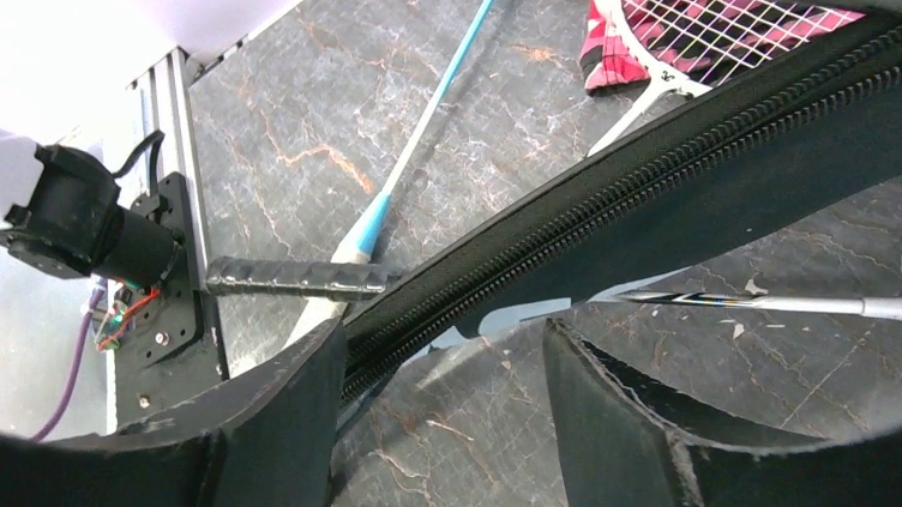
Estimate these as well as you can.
**Question:** lateral delta fingertips to the white-framed racket at (x=704, y=35)
In inches, please.
**Answer:** Measured sideways from the fingers, the position of the white-framed racket at (x=704, y=35) is 6.3 inches right.

**Question:** How far forward of the tool tip is the white-framed racket at (x=704, y=35), along the tool axis (inches)?
**Answer:** Along the tool axis, the white-framed racket at (x=704, y=35) sits beyond the tool tip by 9.2 inches.

